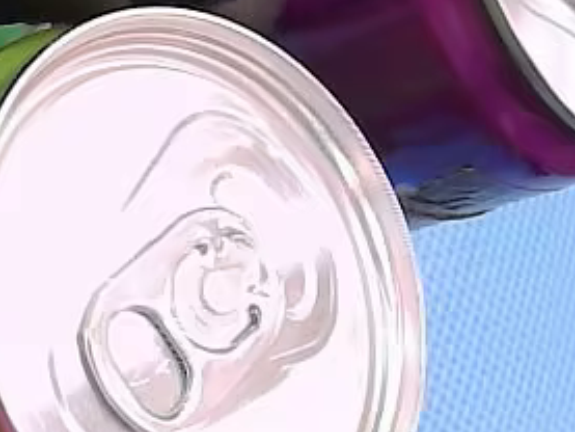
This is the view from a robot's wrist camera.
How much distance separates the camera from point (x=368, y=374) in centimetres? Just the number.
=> 13.7
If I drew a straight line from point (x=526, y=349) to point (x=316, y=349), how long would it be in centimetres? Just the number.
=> 25.6
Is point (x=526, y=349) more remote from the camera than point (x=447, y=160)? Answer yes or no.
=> yes
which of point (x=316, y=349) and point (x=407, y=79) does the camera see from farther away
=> point (x=407, y=79)
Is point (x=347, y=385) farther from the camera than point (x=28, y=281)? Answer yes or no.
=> yes
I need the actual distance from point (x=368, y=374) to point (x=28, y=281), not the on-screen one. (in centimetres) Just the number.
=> 4.0
